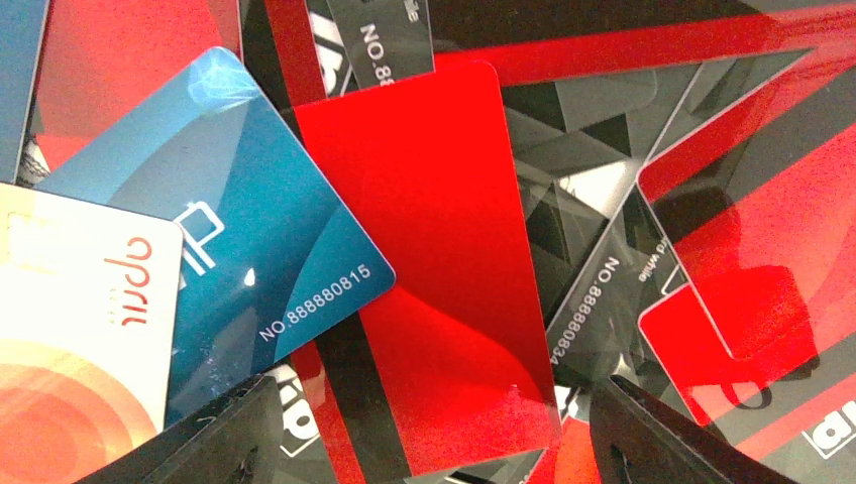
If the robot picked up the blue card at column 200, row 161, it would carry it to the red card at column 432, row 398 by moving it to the right in the frame.
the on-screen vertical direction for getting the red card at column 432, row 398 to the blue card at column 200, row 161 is up
